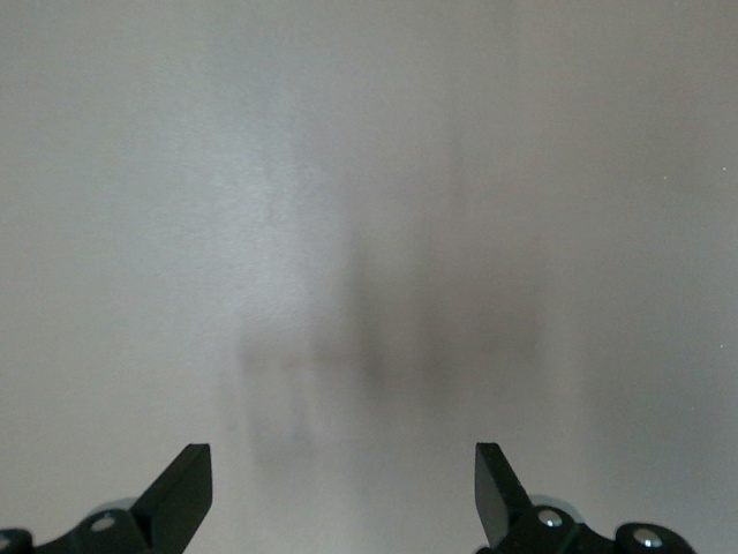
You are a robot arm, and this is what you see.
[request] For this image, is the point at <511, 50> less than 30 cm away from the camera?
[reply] Yes
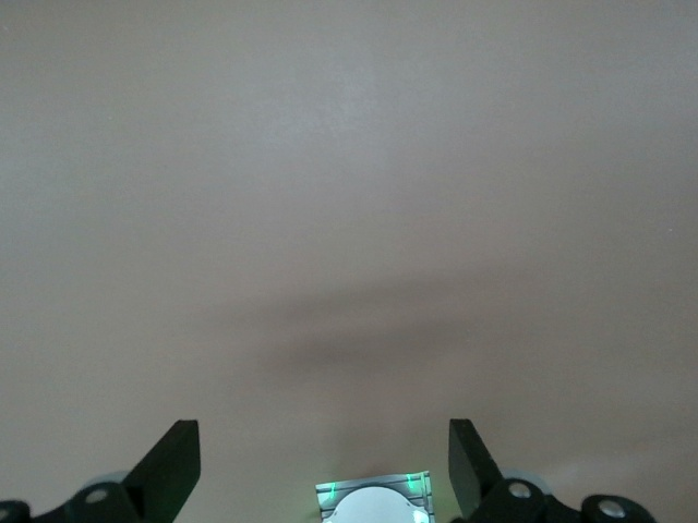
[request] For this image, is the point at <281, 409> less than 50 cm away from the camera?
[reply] No
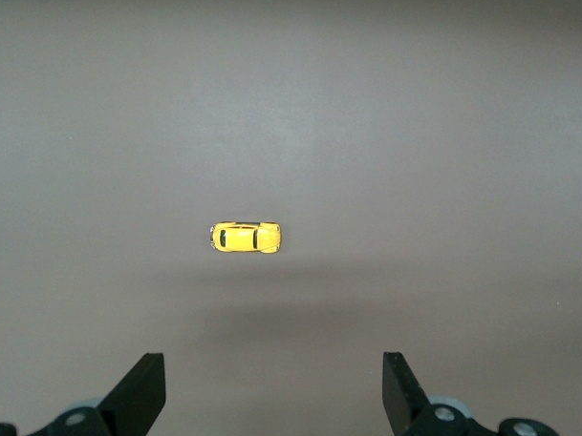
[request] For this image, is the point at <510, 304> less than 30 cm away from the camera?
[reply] No
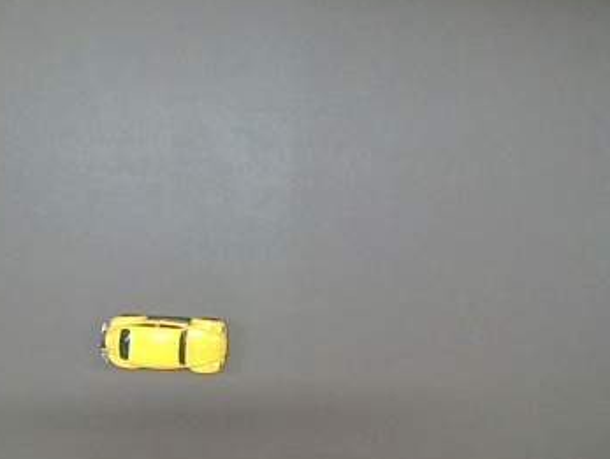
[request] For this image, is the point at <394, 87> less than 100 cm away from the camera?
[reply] Yes
